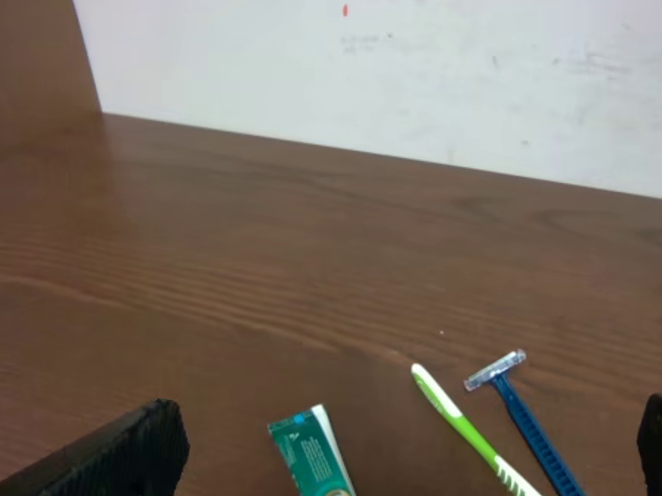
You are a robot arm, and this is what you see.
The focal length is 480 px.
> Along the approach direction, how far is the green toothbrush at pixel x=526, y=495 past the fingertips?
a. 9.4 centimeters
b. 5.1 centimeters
a
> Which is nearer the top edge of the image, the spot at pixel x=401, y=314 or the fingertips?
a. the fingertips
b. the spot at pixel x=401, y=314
b
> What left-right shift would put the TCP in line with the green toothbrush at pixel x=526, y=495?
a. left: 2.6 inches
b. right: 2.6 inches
b
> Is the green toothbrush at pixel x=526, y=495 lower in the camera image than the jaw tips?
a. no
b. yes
b
